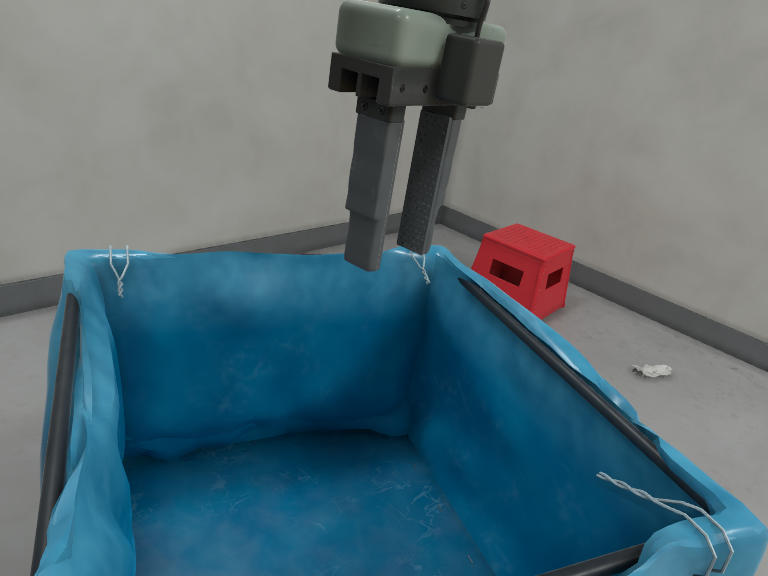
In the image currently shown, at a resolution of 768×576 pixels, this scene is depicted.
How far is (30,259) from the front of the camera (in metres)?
1.701

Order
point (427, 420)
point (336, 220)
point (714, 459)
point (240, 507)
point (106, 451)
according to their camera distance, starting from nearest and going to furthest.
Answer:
1. point (106, 451)
2. point (240, 507)
3. point (427, 420)
4. point (714, 459)
5. point (336, 220)

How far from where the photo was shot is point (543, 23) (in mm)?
2466

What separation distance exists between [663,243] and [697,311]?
0.971 feet

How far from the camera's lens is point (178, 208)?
1.973 metres

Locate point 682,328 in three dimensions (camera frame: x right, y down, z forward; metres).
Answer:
(1.194, 0.162, 2.319)

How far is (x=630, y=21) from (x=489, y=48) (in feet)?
7.490

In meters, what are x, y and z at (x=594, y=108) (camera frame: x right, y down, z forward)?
(0.869, -0.741, 2.391)

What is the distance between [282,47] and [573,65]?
1.217 meters

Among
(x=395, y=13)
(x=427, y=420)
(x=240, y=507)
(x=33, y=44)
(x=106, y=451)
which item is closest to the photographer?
(x=395, y=13)

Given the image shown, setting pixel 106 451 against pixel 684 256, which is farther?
pixel 684 256

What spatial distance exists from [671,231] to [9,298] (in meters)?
2.316

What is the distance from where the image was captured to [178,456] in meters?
0.718

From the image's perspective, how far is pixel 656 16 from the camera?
2.157 meters

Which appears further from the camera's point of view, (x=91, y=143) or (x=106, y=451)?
(x=91, y=143)

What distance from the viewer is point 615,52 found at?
7.501 feet

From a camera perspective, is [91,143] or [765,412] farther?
[765,412]

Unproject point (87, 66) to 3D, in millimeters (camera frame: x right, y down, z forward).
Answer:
(-818, -611, 1598)

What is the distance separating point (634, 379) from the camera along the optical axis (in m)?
1.943

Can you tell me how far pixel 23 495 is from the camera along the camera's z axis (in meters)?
1.162

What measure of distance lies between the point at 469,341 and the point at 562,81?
2.110m

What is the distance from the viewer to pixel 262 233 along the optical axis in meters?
2.276

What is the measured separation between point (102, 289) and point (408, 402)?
1.388ft
